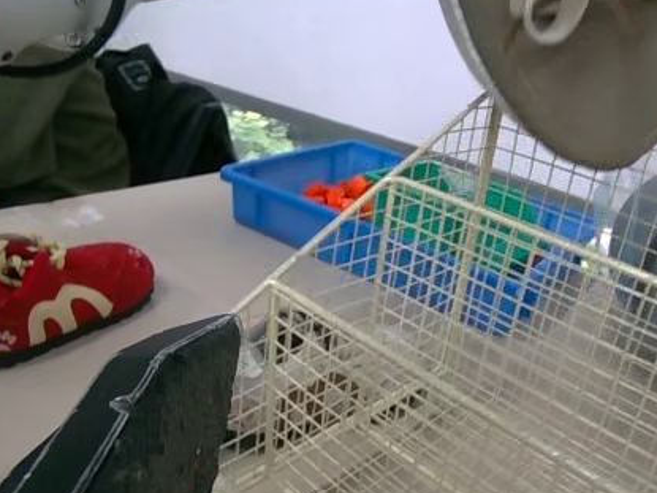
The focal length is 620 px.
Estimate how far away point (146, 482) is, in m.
0.07
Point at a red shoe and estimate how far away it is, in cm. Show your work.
Pixel: (34, 294)
Endpoints: (19, 237), (64, 343)
Apparent size = √((64 − 19)² + (343 − 237)²) = 115 px
Actual size ≈ 8.0 cm
Depth = focal length × actual size ÷ apparent size = 620 × 8.0 ÷ 115 = 43.1 cm
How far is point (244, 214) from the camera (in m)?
0.66
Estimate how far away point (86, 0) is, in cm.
25.5
